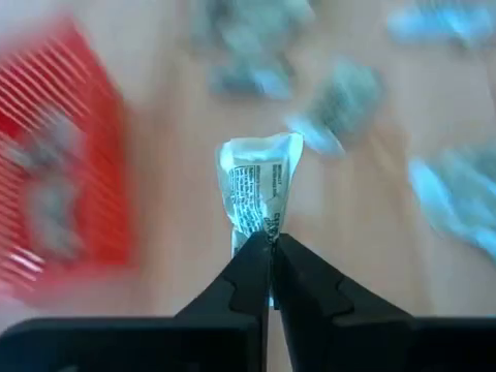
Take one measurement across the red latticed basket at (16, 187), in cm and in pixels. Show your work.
True span ~ 15.6 cm
Edge pixels: (10, 45), (21, 297)
Span in pixels = sqrt((21 - 10)**2 + (297 - 45)**2) = 252 px
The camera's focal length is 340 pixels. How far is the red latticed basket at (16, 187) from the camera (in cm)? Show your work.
Depth = focal length * true span / span in pixels = 340 * 15.6 / 252 = 21.0 cm
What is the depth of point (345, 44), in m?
0.204
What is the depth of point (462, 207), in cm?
14.8
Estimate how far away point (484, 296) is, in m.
0.140
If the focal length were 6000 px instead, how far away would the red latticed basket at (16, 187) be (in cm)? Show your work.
Depth = focal length * true span / span in pixels = 6000 * 15.6 / 252 = 371.4 cm
